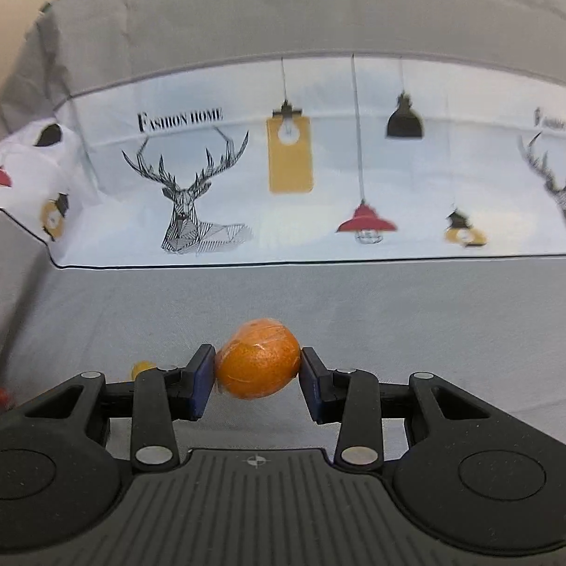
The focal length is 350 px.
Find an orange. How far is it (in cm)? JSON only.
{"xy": [259, 360], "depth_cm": 12.9}
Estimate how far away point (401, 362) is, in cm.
29.7
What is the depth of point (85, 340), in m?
0.363
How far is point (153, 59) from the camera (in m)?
0.428
